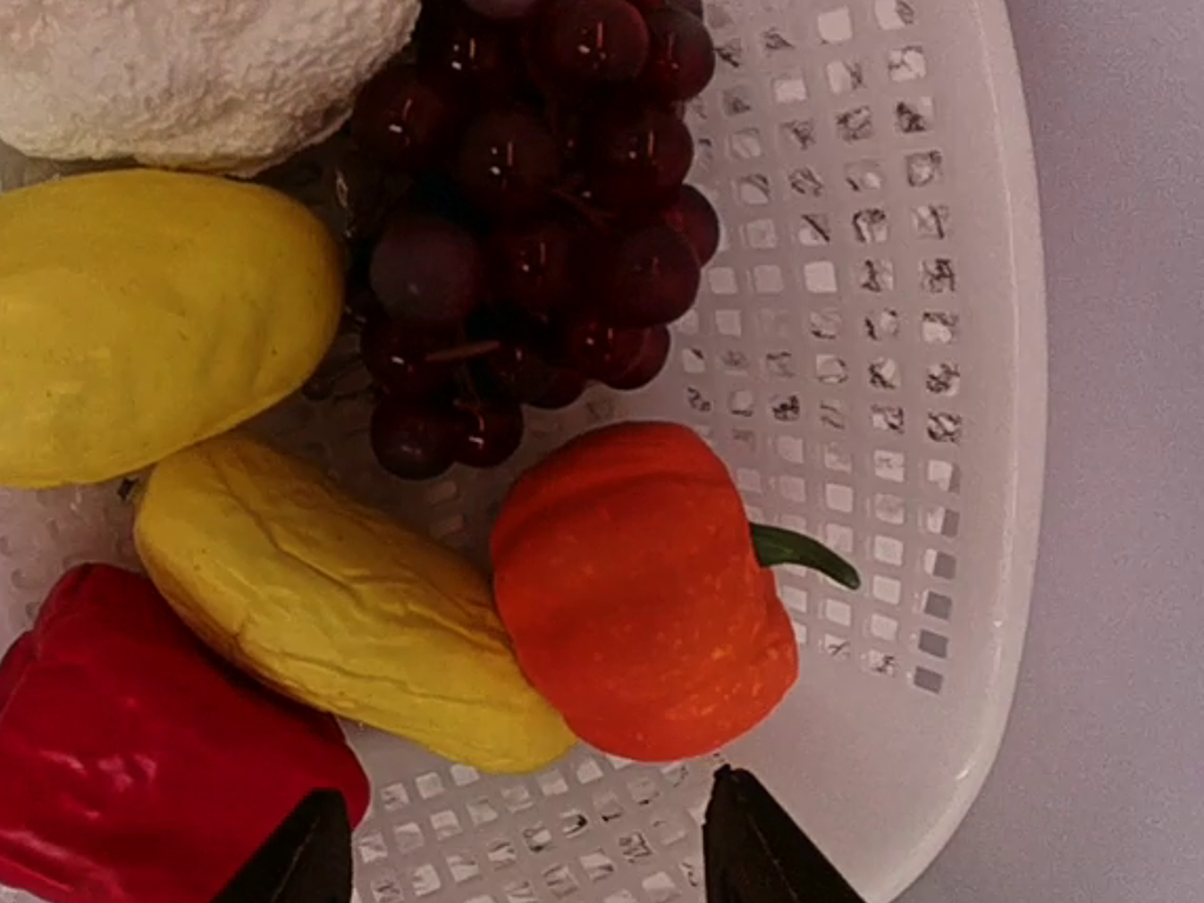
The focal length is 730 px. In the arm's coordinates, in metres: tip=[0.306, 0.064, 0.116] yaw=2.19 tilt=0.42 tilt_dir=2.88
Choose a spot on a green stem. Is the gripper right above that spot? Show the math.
Green stem: pixel (775, 544)
Spot straight below the gripper: (433, 660)
Offset right in the image: about 0.073 m
Offset up in the image: about 0.020 m
Image right, in the arm's axes = (cos(yaw), sin(yaw)) = (cos(2.19), sin(2.19)) = (-0.580, 0.814)
Image up, in the arm's axes = (-sin(yaw), cos(yaw)) = (-0.814, -0.580)
Move = offset right * image right + offset up * image up = 0.073 * (-0.580, 0.814) + 0.020 * (-0.814, -0.580) = (-0.059, 0.048) m
Target = tip + move = (0.306, 0.064) + (-0.059, 0.048) = (0.247, 0.112) m
Distance to move = sqrt((-0.059)^2 + 0.048^2) = 0.076 m
Lined up (within 0.02 m)? 0.076 >= 0.02, so no
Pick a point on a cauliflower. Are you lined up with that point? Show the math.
Cauliflower: pixel (167, 59)
Spot straight below the gripper: (433, 660)
Offset right in the image: about -0.044 m
Offset up in the image: about 0.112 m
Image right, in the arm's axes = (cos(yaw), sin(yaw)) = (cos(2.19), sin(2.19)) = (-0.580, 0.814)
Image up, in the arm's axes = (-sin(yaw), cos(yaw)) = (-0.814, -0.580)
Move = offset right * image right + offset up * image up = -0.044 * (-0.580, 0.814) + 0.112 * (-0.814, -0.580) = (-0.066, -0.101) m
Target = tip + move = (0.306, 0.064) + (-0.066, -0.101) = (0.240, -0.037) m
Distance to move = sqrt((-0.066)^2 + (-0.101)^2) = 0.121 m
Lined up (within 0.02 m)? 0.121 >= 0.02, so no
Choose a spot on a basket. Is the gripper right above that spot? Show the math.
Basket: pixel (859, 358)
Spot straight below the gripper: (433, 660)
Offset right in the image: about 0.090 m
Offset up in the image: about 0.061 m
Image right, in the arm's axes = (cos(yaw), sin(yaw)) = (cos(2.19), sin(2.19)) = (-0.580, 0.814)
Image up, in the arm's axes = (-sin(yaw), cos(yaw)) = (-0.814, -0.580)
Move = offset right * image right + offset up * image up = 0.090 * (-0.580, 0.814) + 0.061 * (-0.814, -0.580) = (-0.102, 0.038) m
Target = tip + move = (0.306, 0.064) + (-0.102, 0.038) = (0.204, 0.102) m
Distance to move = sqrt((-0.102)^2 + 0.038^2) = 0.109 m
Lined up (within 0.02 m)? 0.109 >= 0.02, so no
